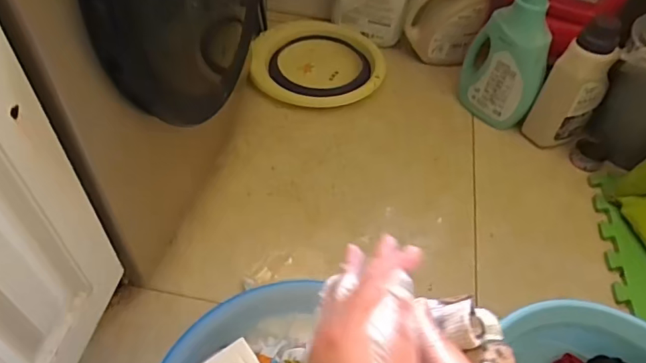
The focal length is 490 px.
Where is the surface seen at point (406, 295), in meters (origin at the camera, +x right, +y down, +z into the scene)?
(0.047, 0.065, 0.274)

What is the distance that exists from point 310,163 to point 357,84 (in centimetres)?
27.0

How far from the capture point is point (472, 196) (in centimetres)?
94.9

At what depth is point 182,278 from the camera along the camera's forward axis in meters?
0.799

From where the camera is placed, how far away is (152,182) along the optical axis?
0.842 m

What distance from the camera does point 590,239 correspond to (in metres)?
0.907

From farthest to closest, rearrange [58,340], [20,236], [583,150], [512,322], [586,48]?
[583,150], [586,48], [512,322], [58,340], [20,236]

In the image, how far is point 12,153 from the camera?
41.7cm

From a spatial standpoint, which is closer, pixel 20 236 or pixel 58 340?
pixel 20 236

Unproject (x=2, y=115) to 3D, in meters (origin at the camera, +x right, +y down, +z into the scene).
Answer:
(-0.262, -0.054, 0.396)

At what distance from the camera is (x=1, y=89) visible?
1.279 ft

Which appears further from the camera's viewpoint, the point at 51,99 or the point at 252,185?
the point at 252,185

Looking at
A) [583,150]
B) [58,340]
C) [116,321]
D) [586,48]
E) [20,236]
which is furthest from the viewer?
[583,150]

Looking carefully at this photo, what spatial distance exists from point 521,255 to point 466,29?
22.18 inches

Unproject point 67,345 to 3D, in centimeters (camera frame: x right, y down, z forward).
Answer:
(-29.6, 19.1, 56.2)

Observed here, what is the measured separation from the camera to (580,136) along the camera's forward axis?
3.485 ft

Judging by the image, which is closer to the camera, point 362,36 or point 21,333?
point 21,333

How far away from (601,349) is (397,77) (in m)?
0.701

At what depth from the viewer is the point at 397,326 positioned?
10.03 inches

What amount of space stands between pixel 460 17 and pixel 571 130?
358 mm

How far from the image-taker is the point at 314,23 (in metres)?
1.265

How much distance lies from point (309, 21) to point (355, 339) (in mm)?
1140

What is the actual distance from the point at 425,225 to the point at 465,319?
63.4 cm
